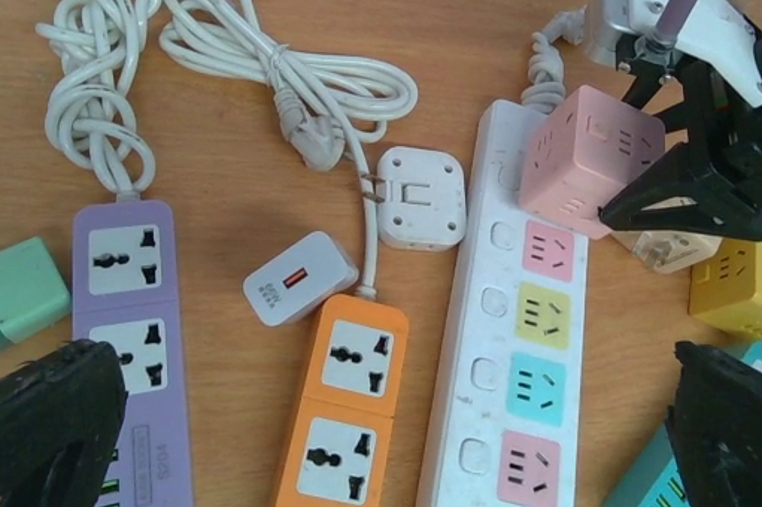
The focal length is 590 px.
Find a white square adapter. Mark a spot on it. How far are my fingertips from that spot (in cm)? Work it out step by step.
Where the fingertips would meet: pixel (392, 377), depth ≈ 9.5 cm
White square adapter: pixel (312, 270), depth ≈ 29.0 cm
Forward = object depth − fingertip depth = 29.0 − 9.5 = 19.5 cm
Right of the fingertips ≈ -3.9 cm
Down from the fingertips ≈ 1.6 cm
Distance = √(forward² + right² + down²) = √(19.5² + (-3.9)² + 1.6²) = 20.0 cm
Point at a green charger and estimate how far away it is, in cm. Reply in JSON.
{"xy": [11, 294], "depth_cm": 27.7}
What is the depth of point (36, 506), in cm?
8.1
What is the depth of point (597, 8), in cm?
26.7
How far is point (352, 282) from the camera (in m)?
0.34
